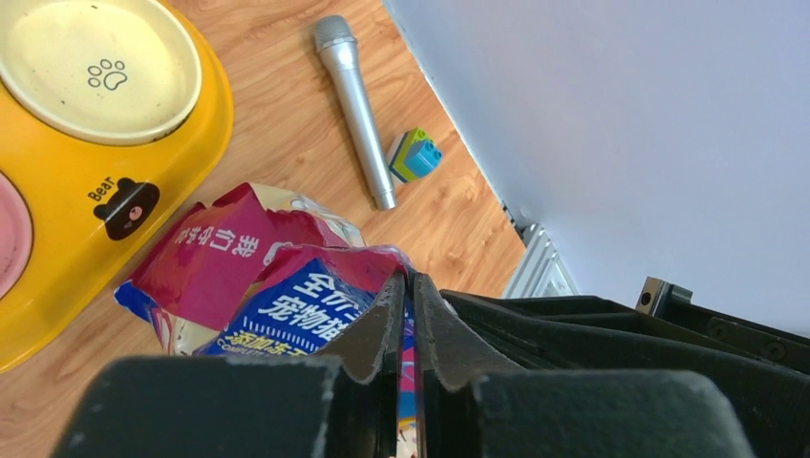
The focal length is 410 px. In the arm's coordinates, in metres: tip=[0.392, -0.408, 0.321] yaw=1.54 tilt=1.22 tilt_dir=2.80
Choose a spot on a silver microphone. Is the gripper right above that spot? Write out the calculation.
Silver microphone: at (335, 43)
Going straight down, the gripper lands at: (309, 291)
Gap right in the image ≈ 0.100 m
Gap up in the image ≈ 0.293 m
Image right, in the arm's axes = (cos(yaw), sin(yaw)) = (cos(1.54), sin(1.54)) = (0.031, 1.000)
Image up, in the arm's axes = (-sin(yaw), cos(yaw)) = (-1.000, 0.031)
Move = gap right · image right + gap up · image up = 0.100 · (0.031, 1.000) + 0.293 · (-1.000, 0.031) = (-0.290, 0.109) m
New position = tip + move = (0.392, -0.408) + (-0.290, 0.109) = (0.102, -0.299) m
Length of the move = √((-0.290)² + 0.109²) = 0.310 m
Lined up (within 0.02 m)? 0.310 ≥ 0.02, so no
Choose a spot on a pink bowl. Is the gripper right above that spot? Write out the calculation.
Pink bowl: at (15, 218)
Going straight down, the gripper lands at: (309, 291)
Gap right in the image ≈ -0.127 m
Gap up in the image ≈ 0.049 m
Image right, in the arm's axes = (cos(yaw), sin(yaw)) = (cos(1.54), sin(1.54)) = (0.031, 1.000)
Image up, in the arm's axes = (-sin(yaw), cos(yaw)) = (-1.000, 0.031)
Move = gap right · image right + gap up · image up = -0.127 · (0.031, 1.000) + 0.049 · (-1.000, 0.031) = (-0.053, -0.125) m
New position = tip + move = (0.392, -0.408) + (-0.053, -0.125) = (0.339, -0.533) m
Length of the move = √((-0.053)² + (-0.125)²) = 0.136 m
Lined up (within 0.02 m)? 0.136 ≥ 0.02, so no
